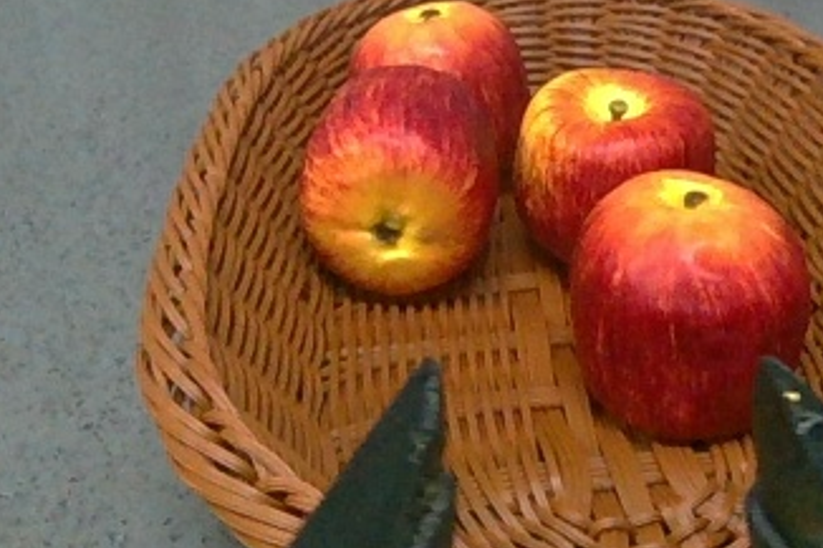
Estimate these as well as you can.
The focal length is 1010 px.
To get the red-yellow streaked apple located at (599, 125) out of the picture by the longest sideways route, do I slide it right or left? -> left
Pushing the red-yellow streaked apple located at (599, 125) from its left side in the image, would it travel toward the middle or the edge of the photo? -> the edge
